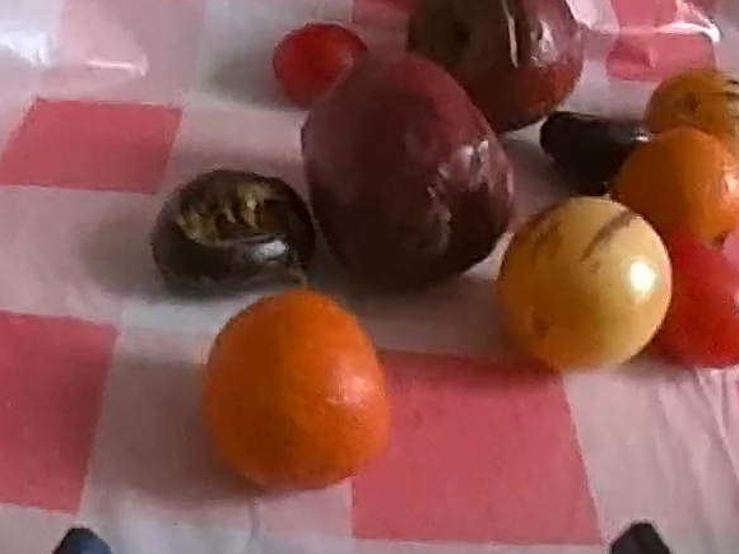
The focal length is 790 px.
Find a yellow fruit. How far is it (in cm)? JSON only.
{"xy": [589, 266], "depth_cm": 17.4}
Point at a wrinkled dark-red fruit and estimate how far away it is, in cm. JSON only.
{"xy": [412, 180], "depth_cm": 18.6}
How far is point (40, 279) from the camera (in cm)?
19.6
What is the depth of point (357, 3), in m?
0.295
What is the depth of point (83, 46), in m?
0.268
